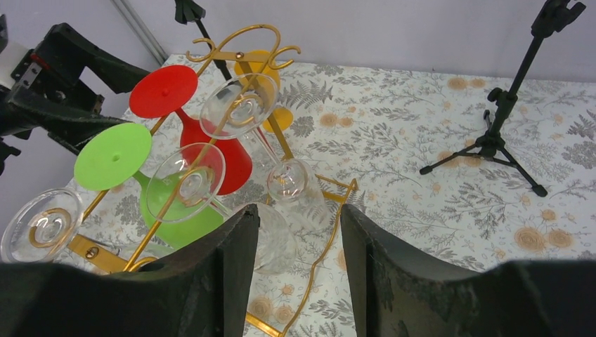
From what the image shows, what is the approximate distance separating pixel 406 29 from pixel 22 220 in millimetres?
686

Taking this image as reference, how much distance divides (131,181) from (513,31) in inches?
34.17

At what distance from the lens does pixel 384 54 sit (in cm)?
70.5

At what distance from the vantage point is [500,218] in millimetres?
495

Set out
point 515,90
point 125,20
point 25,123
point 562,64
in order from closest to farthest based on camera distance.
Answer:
point 25,123 < point 515,90 < point 562,64 < point 125,20

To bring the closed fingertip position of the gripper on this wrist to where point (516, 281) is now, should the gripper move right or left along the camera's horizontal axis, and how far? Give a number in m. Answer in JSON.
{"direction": "right", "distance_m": 0.024}

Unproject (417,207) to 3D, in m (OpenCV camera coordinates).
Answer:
(0.207, 0.063, 0.536)

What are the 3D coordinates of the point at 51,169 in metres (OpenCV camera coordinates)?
(-0.629, -0.006, 0.758)

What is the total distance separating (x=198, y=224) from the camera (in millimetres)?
366

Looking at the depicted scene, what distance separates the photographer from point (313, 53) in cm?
77.7

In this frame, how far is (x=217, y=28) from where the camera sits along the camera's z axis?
81.4 cm

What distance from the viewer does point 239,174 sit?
1.381ft

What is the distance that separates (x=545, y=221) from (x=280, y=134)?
1.442ft

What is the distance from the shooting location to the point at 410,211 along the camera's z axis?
1.755 ft

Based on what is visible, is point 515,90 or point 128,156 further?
point 515,90

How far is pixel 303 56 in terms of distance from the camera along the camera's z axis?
0.798m

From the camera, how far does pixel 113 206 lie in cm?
69.2

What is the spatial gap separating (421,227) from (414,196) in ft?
0.194

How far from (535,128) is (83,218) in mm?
708

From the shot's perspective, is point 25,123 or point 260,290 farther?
point 260,290

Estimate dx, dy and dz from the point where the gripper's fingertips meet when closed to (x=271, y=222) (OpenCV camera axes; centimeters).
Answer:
(-2.9, 3.4, 16.1)

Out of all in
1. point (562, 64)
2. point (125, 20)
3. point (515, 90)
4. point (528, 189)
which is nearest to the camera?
point (515, 90)

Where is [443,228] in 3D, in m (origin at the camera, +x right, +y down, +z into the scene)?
(0.239, 0.095, 0.507)

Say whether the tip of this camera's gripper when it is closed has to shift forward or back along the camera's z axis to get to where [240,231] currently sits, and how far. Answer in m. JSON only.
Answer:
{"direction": "back", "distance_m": 0.042}

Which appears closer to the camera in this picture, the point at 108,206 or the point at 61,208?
the point at 61,208

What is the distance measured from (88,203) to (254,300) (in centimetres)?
49.2

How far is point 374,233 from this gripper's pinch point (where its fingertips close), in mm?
55
